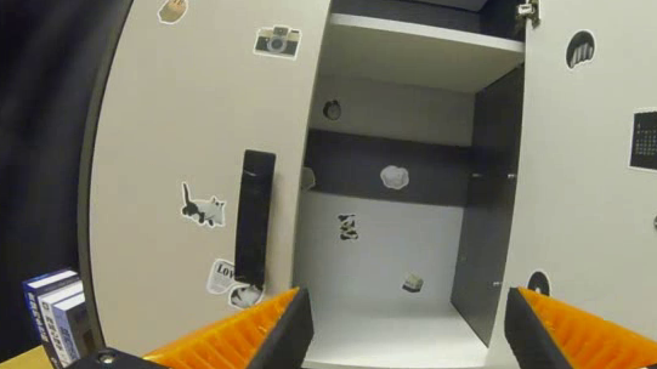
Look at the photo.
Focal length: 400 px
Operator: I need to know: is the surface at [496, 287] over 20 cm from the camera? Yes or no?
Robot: yes
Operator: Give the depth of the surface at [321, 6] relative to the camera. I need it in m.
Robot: 0.370 m
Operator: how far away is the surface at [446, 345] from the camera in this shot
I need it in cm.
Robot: 48.6 cm
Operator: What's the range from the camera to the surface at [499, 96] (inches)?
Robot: 19.8 in
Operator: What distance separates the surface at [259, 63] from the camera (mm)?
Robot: 379 mm
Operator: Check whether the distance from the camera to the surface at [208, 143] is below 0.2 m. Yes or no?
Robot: no
